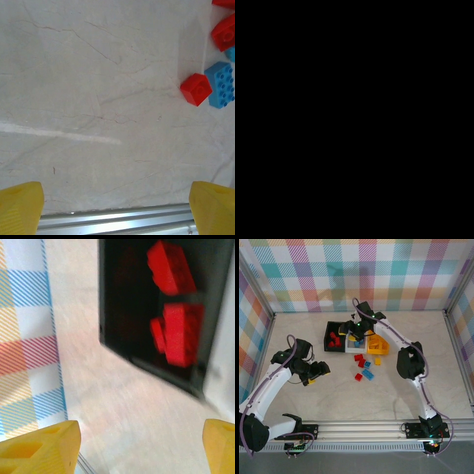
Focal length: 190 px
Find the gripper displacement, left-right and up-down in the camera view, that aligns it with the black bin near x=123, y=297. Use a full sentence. The end effector points straight at the black bin near x=123, y=297 after shifting 2 centimeters left and 4 centimeters up.
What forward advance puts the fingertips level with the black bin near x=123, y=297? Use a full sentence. Ignoring sideways offset, the black bin near x=123, y=297 is ahead of the fingertips along the gripper's pointing direction by 13 centimeters.
